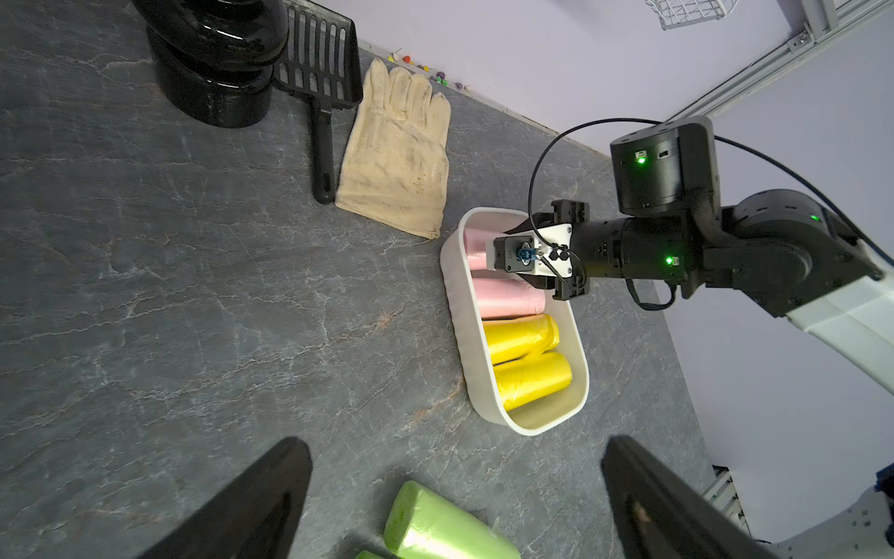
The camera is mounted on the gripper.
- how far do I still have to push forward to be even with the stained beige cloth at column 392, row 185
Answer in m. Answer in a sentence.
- That'd be 0.335 meters.
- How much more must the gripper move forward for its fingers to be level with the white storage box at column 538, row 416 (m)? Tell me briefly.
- Roughly 0.190 meters.
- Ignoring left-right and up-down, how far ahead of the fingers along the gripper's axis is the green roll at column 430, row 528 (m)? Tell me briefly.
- Roughly 0.082 meters ahead of the tips.
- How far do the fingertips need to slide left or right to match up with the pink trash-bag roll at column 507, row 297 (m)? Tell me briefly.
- 0.071 meters to the right, roughly.
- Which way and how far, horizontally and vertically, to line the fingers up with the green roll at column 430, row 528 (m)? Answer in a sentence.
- That's 0.017 meters to the left and 0.206 meters down.
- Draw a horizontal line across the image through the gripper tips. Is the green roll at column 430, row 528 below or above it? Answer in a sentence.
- The green roll at column 430, row 528 appears below the gripper tips in the image.
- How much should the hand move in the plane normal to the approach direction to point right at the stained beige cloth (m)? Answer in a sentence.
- Correction is 0.071 meters to the left and 0.006 meters up.
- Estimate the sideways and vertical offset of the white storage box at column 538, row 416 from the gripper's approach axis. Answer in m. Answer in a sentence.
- In gripper coordinates, pointing the fingers straight at the white storage box at column 538, row 416 calls for a shift of 0.101 meters to the right and 0.208 meters down.
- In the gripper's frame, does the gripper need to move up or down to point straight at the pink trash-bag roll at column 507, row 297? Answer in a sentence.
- To aim directly at the pink trash-bag roll at column 507, row 297, the end effector must shift, in its own frame, down.
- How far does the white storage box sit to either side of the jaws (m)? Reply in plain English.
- 0.101 meters to the right to line up with the white storage box.
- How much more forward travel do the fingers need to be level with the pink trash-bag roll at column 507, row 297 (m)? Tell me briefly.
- 0.269 meters in the pointing direction.
